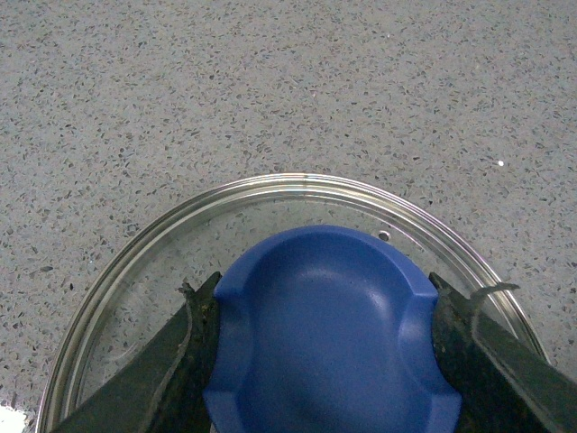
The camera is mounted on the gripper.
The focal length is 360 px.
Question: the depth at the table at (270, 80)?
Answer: About 19.3 cm.

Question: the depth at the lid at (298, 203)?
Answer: About 15.6 cm.

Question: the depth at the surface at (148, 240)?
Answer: About 14.1 cm.

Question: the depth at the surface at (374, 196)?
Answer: About 15.4 cm.

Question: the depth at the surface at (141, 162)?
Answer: About 16.6 cm.

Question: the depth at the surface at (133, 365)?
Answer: About 6.5 cm.

